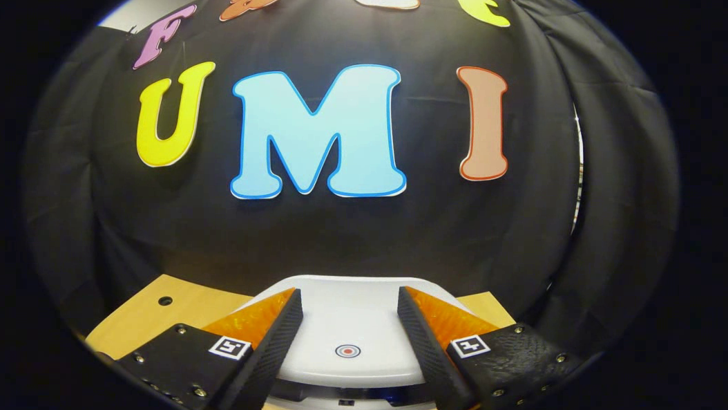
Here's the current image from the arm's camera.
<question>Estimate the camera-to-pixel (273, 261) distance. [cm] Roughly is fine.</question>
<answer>45 centimetres</answer>
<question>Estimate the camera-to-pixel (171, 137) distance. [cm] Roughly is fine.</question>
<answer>34 centimetres</answer>
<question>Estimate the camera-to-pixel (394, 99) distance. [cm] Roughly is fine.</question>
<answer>37 centimetres</answer>
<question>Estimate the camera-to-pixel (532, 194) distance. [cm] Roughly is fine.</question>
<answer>47 centimetres</answer>
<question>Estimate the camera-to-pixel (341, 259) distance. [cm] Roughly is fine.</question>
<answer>46 centimetres</answer>
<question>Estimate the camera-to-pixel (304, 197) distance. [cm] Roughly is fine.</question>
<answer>40 centimetres</answer>
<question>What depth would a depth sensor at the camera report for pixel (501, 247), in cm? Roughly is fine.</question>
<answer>52 centimetres</answer>
